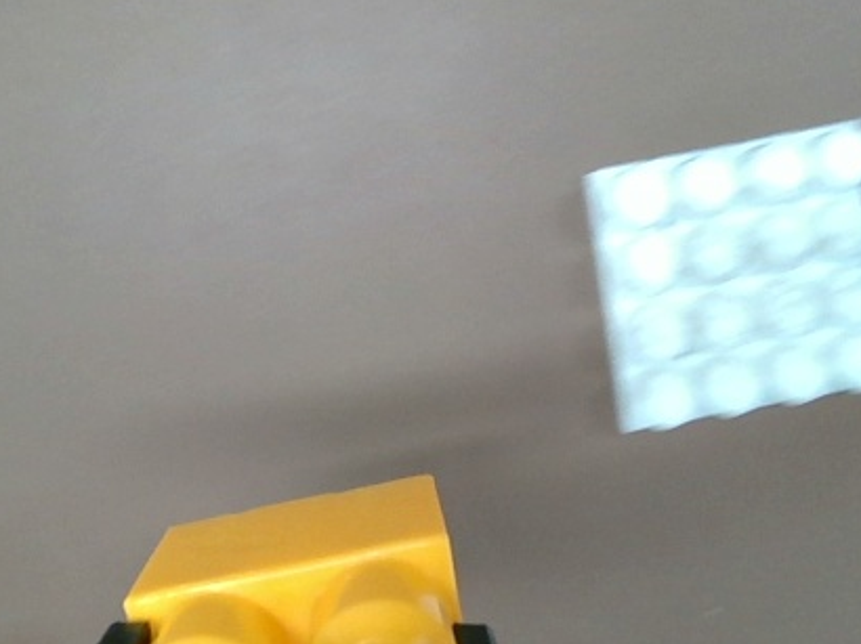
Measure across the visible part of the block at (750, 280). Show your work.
Actual span ≈ 12.1 cm
Endpoints: (726, 148), (774, 404)
Span in pixels = √((774 − 726)² + (404 − 148)²) = 260 px
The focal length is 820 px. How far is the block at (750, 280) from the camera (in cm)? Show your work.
Distance from the camera = focal length × actual span ÷ span in pixels = 820 × 12.1 ÷ 260 = 38.2 cm
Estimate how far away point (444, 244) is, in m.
0.39
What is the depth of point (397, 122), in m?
0.38
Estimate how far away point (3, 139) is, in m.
0.38
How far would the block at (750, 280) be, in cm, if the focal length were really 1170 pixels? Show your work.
Distance from the camera = focal length × actual span ÷ span in pixels = 1170 × 12.1 ÷ 260 = 54.5 cm
